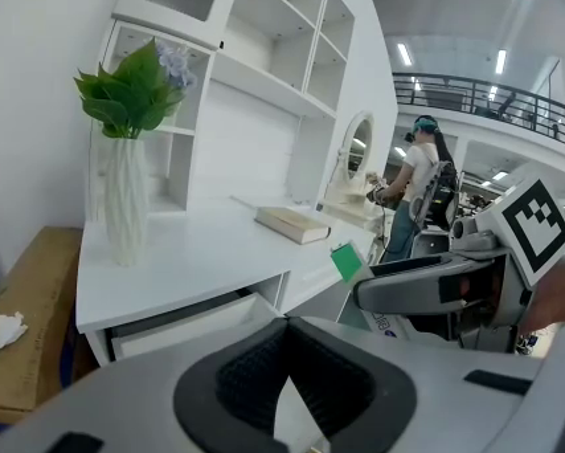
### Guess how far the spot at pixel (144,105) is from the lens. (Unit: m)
0.222 metres

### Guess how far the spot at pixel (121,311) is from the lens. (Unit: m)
0.207 metres

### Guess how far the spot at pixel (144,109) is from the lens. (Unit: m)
0.226 metres

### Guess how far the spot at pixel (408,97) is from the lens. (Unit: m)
3.431 metres

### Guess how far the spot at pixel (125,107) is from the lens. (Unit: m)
0.201 metres

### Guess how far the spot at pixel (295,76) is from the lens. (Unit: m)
0.730 metres

